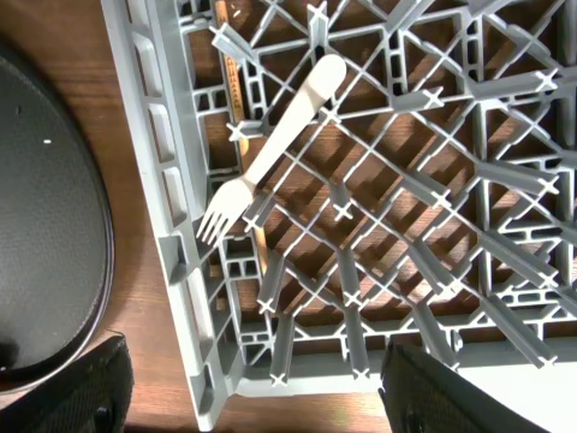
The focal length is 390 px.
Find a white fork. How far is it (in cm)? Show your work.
Pixel: (273, 144)
Edge pixels: (200, 239), (342, 58)
Span in the image = sqrt((342 - 200)**2 + (239 - 58)**2) = 230 px
Actual span ~ 16.0 cm
Depth = focal length * actual span / span in the image = 390 * 16.0 / 230 = 27.1 cm
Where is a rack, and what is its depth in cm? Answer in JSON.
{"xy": [178, 242], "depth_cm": 25.0}
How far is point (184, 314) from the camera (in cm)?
24.4
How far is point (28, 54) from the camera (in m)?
0.33
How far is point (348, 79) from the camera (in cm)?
27.6
